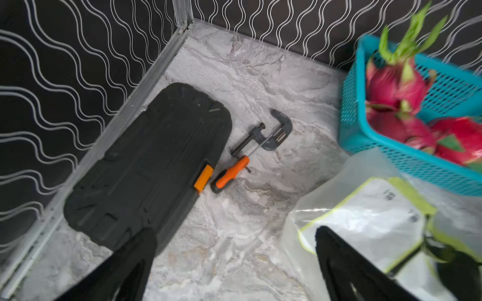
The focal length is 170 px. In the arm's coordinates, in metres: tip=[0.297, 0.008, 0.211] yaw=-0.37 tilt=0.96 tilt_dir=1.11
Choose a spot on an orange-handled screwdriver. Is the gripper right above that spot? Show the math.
Orange-handled screwdriver: pixel (228, 174)
Going straight down, the gripper lands at: (222, 237)
Gap right in the image ≈ 0.006 m
Gap up in the image ≈ 0.090 m
Image right, in the arm's axes = (cos(yaw), sin(yaw)) = (cos(-0.37), sin(-0.37)) = (0.932, -0.362)
Image up, in the arm's axes = (-sin(yaw), cos(yaw)) = (0.362, 0.932)
Move = gap right × image right + gap up × image up = 0.006 × (0.932, -0.362) + 0.090 × (0.362, 0.932) = (0.038, 0.082) m
Goal = tip + move = (0.297, 0.008) + (0.038, 0.082) = (0.335, 0.090) m
Distance to move = √(0.038² + 0.082²) = 0.090 m
Lined up (within 0.02 m)? 0.090 ≥ 0.02, so no
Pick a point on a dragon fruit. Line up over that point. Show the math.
Dragon fruit: pixel (399, 126)
Going straight down, the gripper lands at: (222, 237)
Gap right in the image ≈ 0.326 m
Gap up in the image ≈ 0.174 m
Image right, in the arm's axes = (cos(yaw), sin(yaw)) = (cos(-0.37), sin(-0.37)) = (0.932, -0.362)
Image up, in the arm's axes = (-sin(yaw), cos(yaw)) = (0.362, 0.932)
Move = gap right × image right + gap up × image up = 0.326 × (0.932, -0.362) + 0.174 × (0.362, 0.932) = (0.367, 0.044) m
Goal = tip + move = (0.297, 0.008) + (0.367, 0.044) = (0.664, 0.052) m
Distance to move = √(0.367² + 0.044²) = 0.370 m
Lined up already (within 0.02 m)? 0.370 ≥ 0.02, so no
